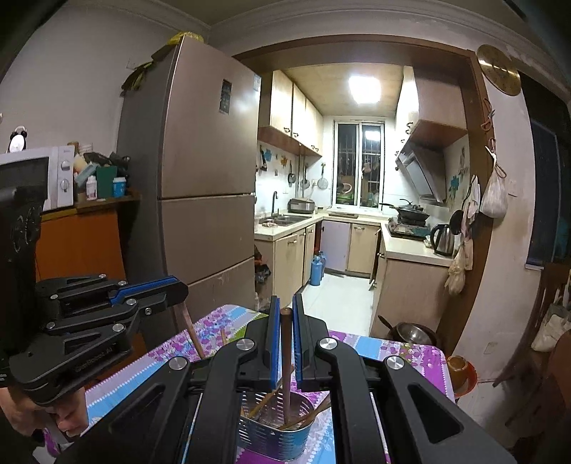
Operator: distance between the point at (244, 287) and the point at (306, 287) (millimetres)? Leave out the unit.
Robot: 1500
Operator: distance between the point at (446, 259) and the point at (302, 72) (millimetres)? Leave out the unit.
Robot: 2041
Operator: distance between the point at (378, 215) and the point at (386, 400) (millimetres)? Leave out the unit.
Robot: 3219
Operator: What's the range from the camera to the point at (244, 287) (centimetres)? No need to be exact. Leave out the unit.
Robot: 117
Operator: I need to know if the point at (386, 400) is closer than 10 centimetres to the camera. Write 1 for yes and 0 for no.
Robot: 1
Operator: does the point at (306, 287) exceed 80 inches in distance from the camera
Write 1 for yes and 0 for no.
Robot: 1
